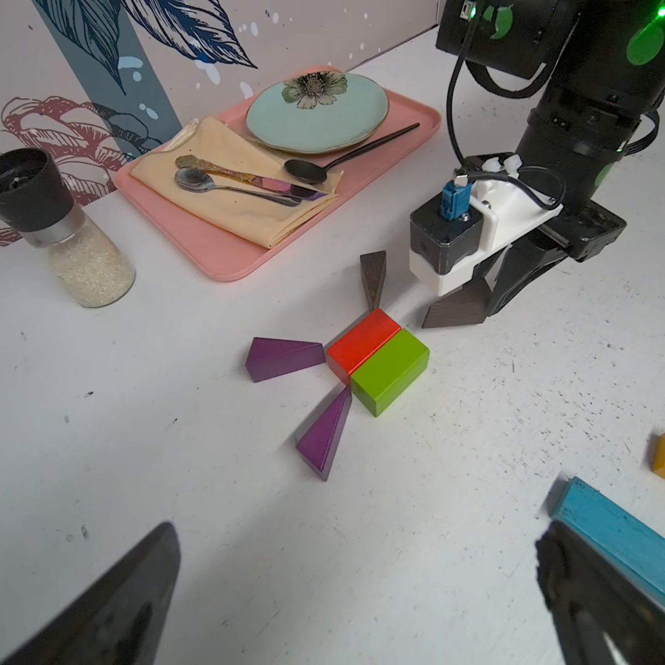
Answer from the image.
What is the distance that the fingertips are from the pink tray near column 228, row 257? I need it in centimetres. No need to be exact. Reply in plain English. -> The gap between the jaw tips and the pink tray near column 228, row 257 is about 36 centimetres.
How far is the green brick near column 383, row 377 displaced sideways from the gripper fingers? I need it in centimetres. No need to be exact. Reply in plain English. -> The off-center distance of the green brick near column 383, row 377 from the gripper centerline is 2 centimetres to the right.
In the direction the fingers point, how far is the green brick near column 383, row 377 ahead of the jaws? I need it in centimetres. No need to be exact. Reply in plain English. -> The fingertips would draw level with the green brick near column 383, row 377 after a forward move of 18 centimetres.
